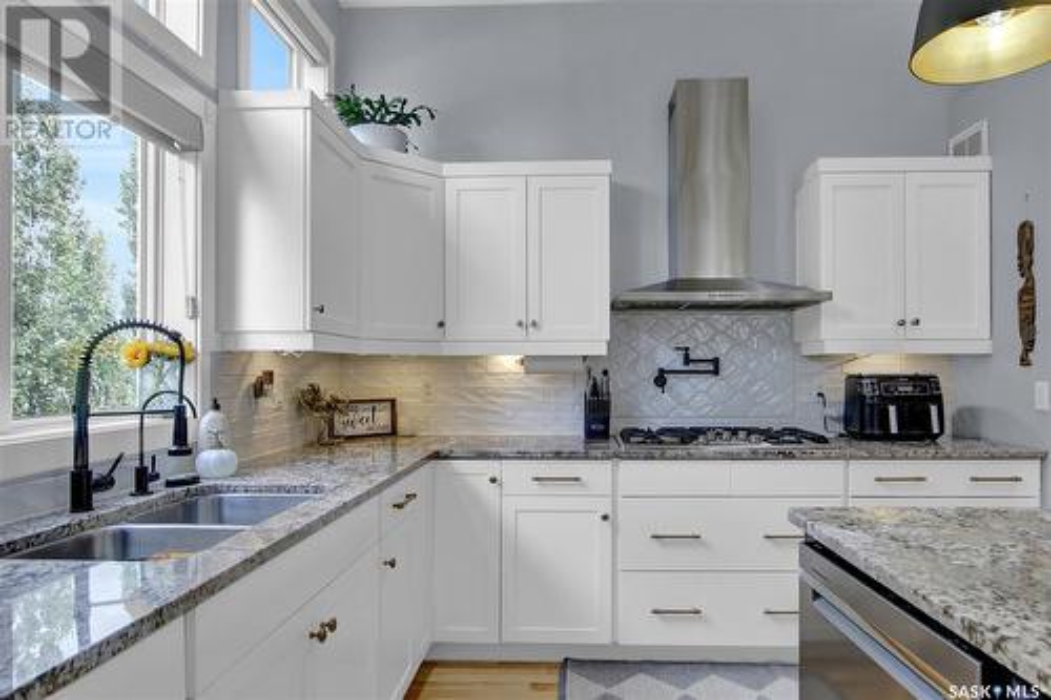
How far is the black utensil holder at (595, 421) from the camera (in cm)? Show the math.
Opposite edges: (597, 396), (597, 440)
Actual span ≈ 21.3 cm
Apparent span = 440 - 396 = 44 px
Focal length ≈ 630 px
Distance = focal length × actual span / apparent span = 630 × 21.3 / 44 = 305.0 cm
